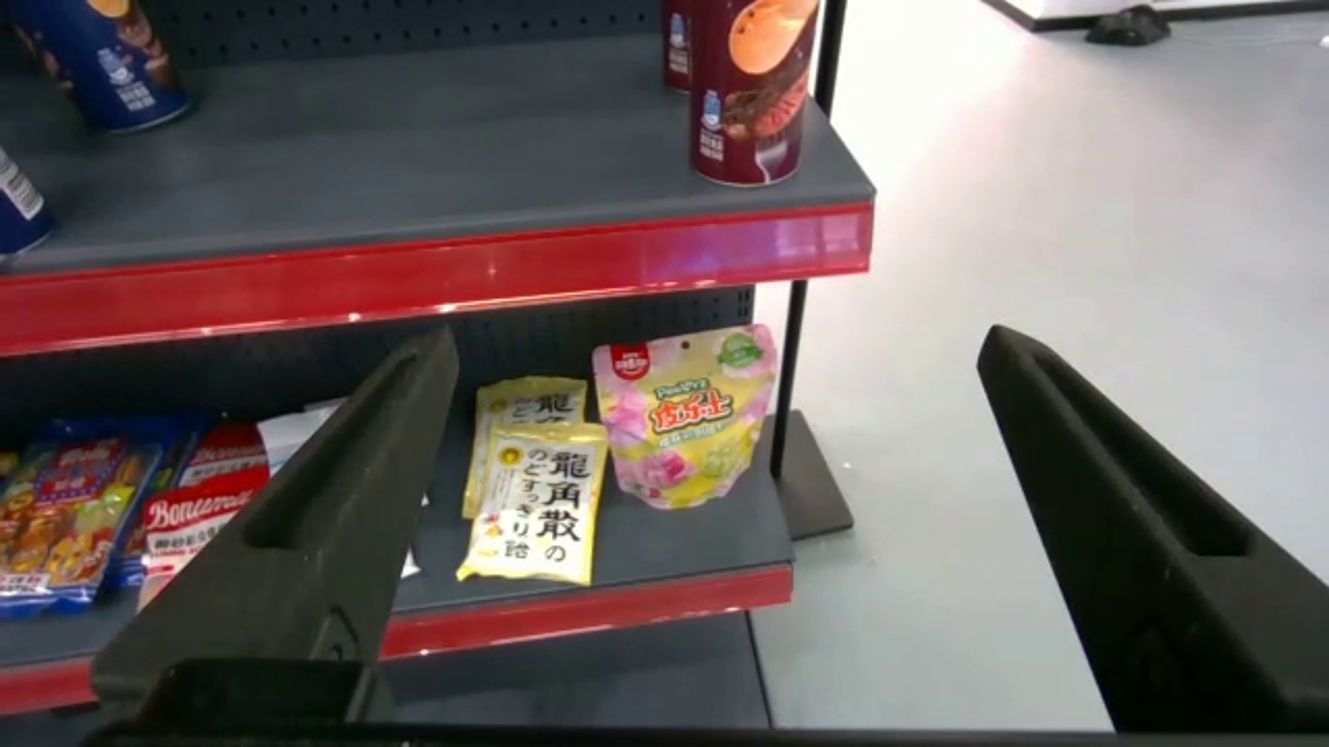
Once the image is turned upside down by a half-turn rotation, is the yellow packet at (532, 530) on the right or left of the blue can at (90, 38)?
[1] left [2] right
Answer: [1] left
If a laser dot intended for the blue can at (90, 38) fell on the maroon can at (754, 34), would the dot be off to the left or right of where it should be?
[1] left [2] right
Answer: [2] right
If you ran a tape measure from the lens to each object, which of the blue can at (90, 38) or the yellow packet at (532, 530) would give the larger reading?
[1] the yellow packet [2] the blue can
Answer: [1] the yellow packet
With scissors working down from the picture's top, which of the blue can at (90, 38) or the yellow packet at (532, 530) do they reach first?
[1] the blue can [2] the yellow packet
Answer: [1] the blue can
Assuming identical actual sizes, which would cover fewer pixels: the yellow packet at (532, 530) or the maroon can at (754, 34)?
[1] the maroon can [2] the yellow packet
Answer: [2] the yellow packet
